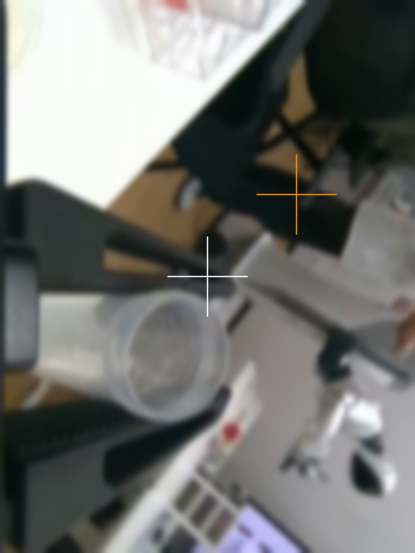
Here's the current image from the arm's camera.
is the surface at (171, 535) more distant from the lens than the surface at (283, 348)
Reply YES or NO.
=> NO
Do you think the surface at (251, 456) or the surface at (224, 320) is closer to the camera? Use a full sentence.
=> Depth-wise, of the surface at (251, 456) and the surface at (224, 320), the nearer is the surface at (224, 320).
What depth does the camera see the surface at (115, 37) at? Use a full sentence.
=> Along the camera's viewing axis, the surface at (115, 37) is 0.36m out.
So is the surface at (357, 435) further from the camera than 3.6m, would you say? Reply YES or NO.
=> NO
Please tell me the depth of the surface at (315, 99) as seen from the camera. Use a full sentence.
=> The range from the camera to the surface at (315, 99) is 1.15m.
